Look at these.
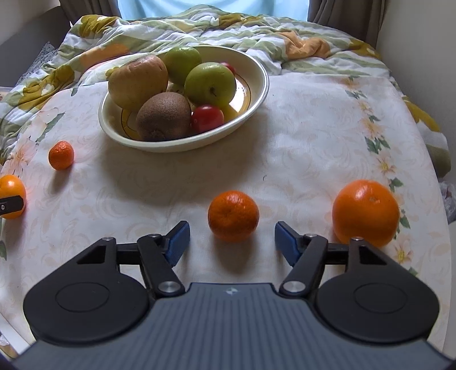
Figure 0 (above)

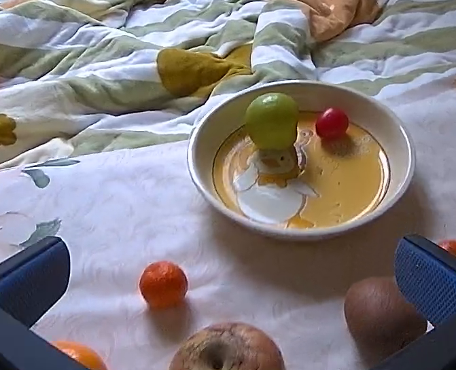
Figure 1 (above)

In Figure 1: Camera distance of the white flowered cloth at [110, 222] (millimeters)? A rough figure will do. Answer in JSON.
{"value_mm": 434}
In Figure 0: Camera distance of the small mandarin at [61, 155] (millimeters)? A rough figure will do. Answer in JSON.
{"value_mm": 184}
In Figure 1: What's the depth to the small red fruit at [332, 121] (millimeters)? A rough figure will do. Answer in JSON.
{"value_mm": 465}
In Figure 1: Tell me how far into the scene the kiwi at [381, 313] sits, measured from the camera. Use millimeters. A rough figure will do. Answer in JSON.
{"value_mm": 312}
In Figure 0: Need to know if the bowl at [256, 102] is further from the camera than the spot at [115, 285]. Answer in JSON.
{"value": true}
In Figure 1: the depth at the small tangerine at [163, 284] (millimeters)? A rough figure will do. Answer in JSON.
{"value_mm": 357}
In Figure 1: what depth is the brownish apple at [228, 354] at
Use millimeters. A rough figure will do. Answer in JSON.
{"value_mm": 282}
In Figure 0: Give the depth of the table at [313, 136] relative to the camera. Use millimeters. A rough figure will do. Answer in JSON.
{"value_mm": 210}
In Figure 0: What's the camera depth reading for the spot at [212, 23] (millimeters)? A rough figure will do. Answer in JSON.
{"value_mm": 823}
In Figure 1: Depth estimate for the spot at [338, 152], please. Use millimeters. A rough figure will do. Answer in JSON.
{"value_mm": 463}
